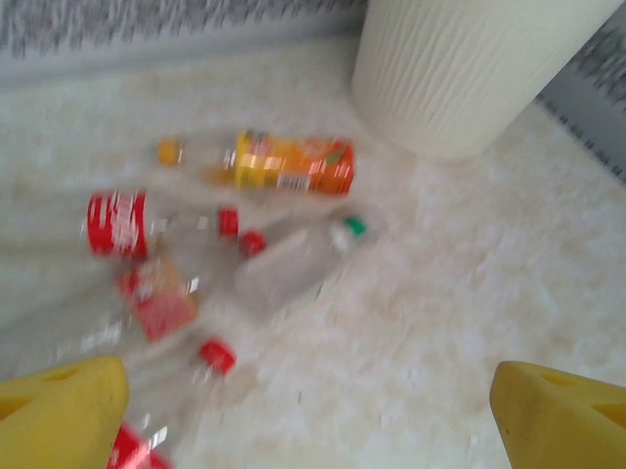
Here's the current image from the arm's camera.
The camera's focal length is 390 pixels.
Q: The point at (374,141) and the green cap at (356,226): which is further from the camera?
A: the point at (374,141)
